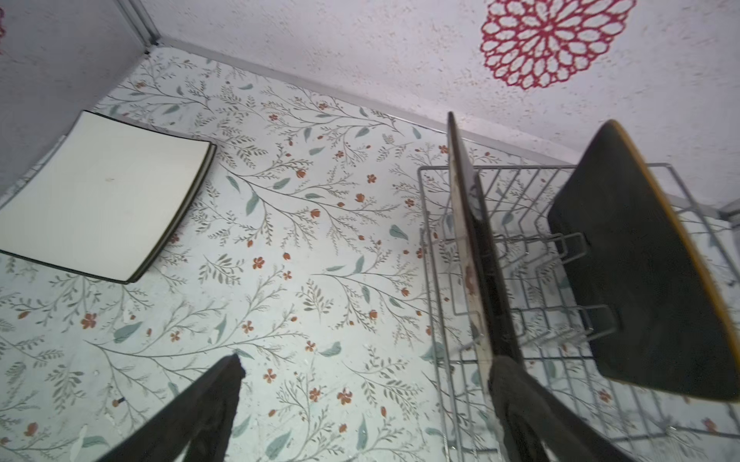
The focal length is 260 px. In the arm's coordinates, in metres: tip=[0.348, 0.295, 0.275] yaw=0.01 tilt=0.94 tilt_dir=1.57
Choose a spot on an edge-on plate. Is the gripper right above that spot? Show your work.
Edge-on plate: at (470, 240)
Spot straight below the gripper: (360, 369)
Gap right in the image: about 0.065 m
Gap up in the image: about 0.065 m
Image right, in the arm's axes = (cos(yaw), sin(yaw)) = (cos(0.01), sin(0.01)) = (1.000, 0.010)
Image up, in the arm's axes = (-sin(yaw), cos(yaw)) = (-0.010, 1.000)
Move = gap right * image right + gap up * image up = 0.065 * (1.000, 0.010) + 0.065 * (-0.010, 1.000) = (0.064, 0.066) m
Target = tip + move = (0.348, 0.295) + (0.064, 0.066) = (0.412, 0.361) m
Length of the move = sqrt(0.064^2 + 0.066^2) = 0.092 m
Lined up (within 0.02 m)? 0.092 >= 0.02, so no
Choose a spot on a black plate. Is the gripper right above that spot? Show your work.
Black plate: at (641, 280)
Spot straight below the gripper: (360, 369)
Gap right in the image: about 0.242 m
Gap up in the image: about 0.064 m
Image right, in the arm's axes = (cos(yaw), sin(yaw)) = (cos(0.01), sin(0.01)) = (1.000, 0.010)
Image up, in the arm's axes = (-sin(yaw), cos(yaw)) = (-0.010, 1.000)
Move = gap right * image right + gap up * image up = 0.242 * (1.000, 0.010) + 0.064 * (-0.010, 1.000) = (0.241, 0.066) m
Target = tip + move = (0.348, 0.295) + (0.241, 0.066) = (0.589, 0.361) m
Length of the move = sqrt(0.241^2 + 0.066^2) = 0.250 m
Lined up (within 0.02 m)? 0.250 >= 0.02, so no
